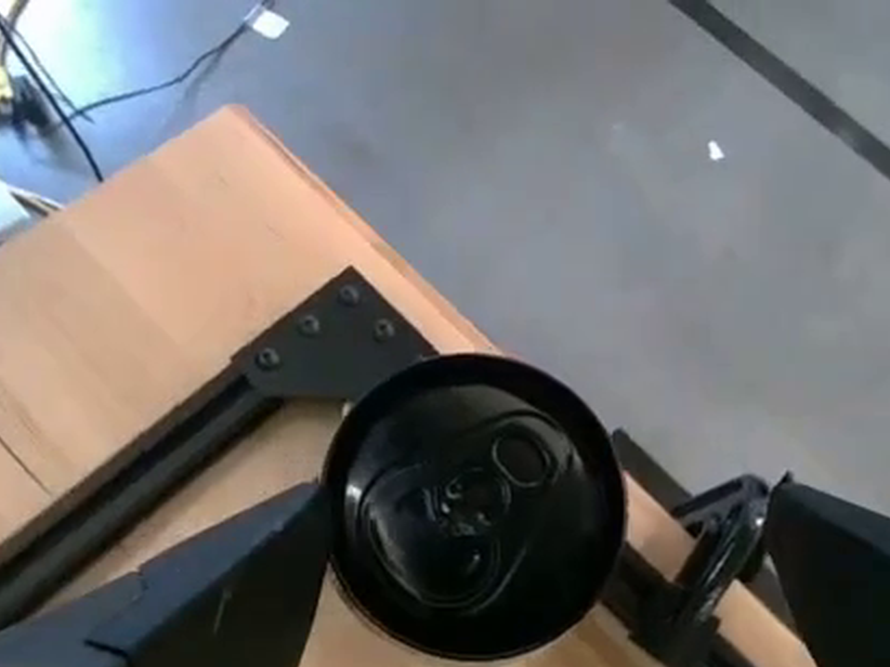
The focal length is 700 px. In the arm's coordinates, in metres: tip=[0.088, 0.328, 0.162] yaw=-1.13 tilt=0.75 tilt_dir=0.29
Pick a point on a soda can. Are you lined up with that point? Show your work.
Soda can: pixel (475, 505)
Spot straight below the gripper: (546, 532)
Gap right in the picture ~ -0.012 m
Gap up in the picture ~ 0.005 m
Picture right, in the arm's axes = (cos(yaw), sin(yaw)) = (cos(-1.13), sin(-1.13)) = (0.427, -0.904)
Picture up, in the arm's axes = (-sin(yaw), cos(yaw)) = (0.904, 0.427)
Move = gap right * picture right + gap up * picture up = -0.012 * (0.427, -0.904) + 0.005 * (0.904, 0.427) = (-0.001, 0.013) m
Target = tip + move = (0.088, 0.328) + (-0.001, 0.013) = (0.087, 0.341) m
Distance to move = sqrt((-0.001)**2 + 0.013**2) = 0.013 m
Lined up (within 0.02 m)? 0.013 < 0.02, so yes
